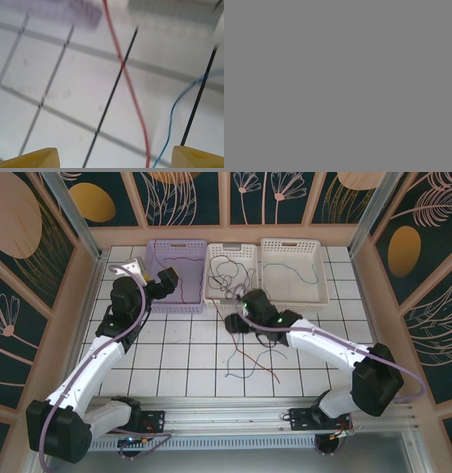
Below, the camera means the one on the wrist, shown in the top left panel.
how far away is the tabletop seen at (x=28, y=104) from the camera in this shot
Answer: around 29.4 cm
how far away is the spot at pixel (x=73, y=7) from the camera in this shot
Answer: around 22.2 cm
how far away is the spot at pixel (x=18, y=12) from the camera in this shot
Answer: around 34.5 cm
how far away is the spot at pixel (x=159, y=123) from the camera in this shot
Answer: around 22.6 cm
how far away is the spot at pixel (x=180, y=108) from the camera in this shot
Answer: around 22.2 cm
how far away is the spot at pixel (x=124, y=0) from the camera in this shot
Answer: around 18.1 cm
